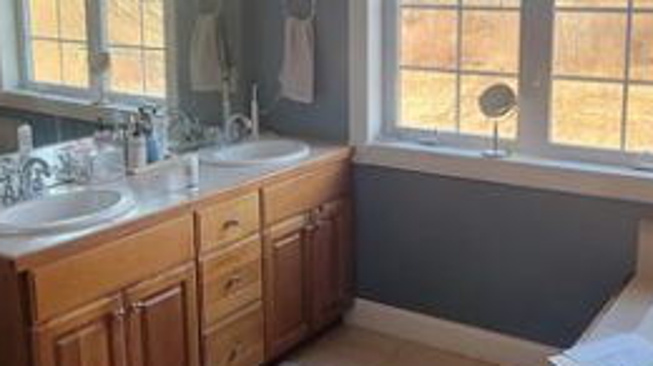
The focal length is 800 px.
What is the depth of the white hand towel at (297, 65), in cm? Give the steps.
Edge pixels: (296, 16), (296, 102)
Real size ≈ 36.8 cm
Size in pixels = 102 − 16 = 86 px
Depth = focal length × real size / size in pixels = 800 × 36.8 / 86 = 342.3 cm
